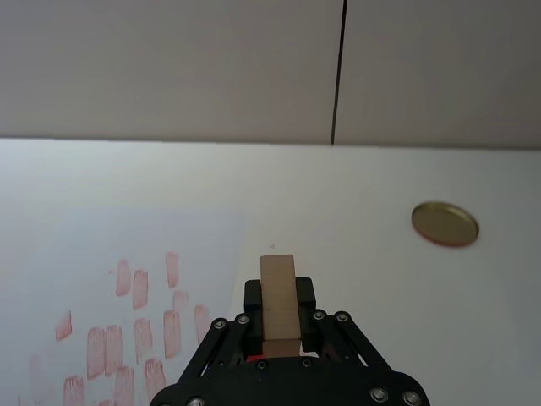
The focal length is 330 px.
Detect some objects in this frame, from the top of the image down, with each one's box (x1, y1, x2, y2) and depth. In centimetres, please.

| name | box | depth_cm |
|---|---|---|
| gold metal lid | [412, 201, 479, 247] | 35.1 |
| white paper sheet | [0, 210, 244, 406] | 30.0 |

